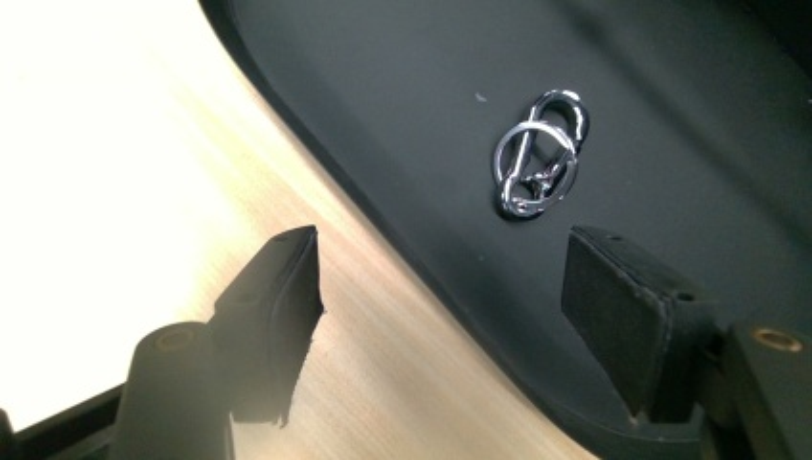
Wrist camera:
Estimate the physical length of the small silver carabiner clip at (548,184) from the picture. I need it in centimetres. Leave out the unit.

4.9

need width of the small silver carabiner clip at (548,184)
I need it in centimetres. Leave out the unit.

3.0

